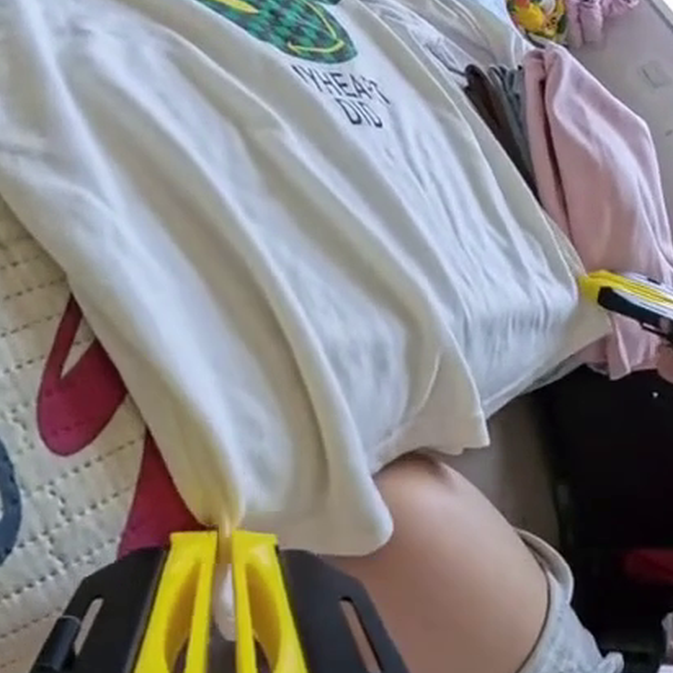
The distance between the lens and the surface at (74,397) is 0.132 meters.
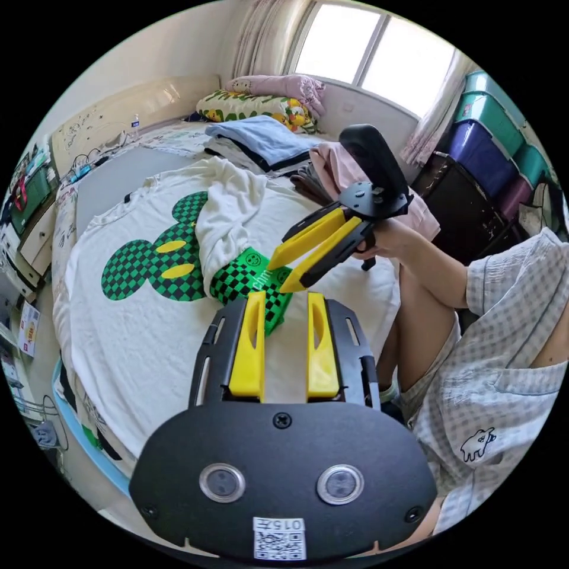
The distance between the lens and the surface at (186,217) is 0.256 meters.
